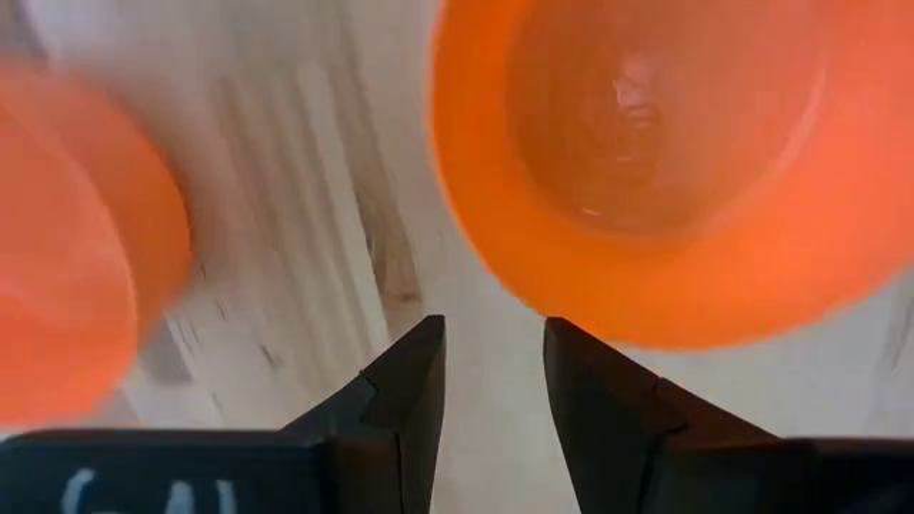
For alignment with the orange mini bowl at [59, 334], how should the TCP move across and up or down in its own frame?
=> 163 millimeters to the left, then 31 millimeters down
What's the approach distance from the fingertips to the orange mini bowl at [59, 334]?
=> about 57 millimeters
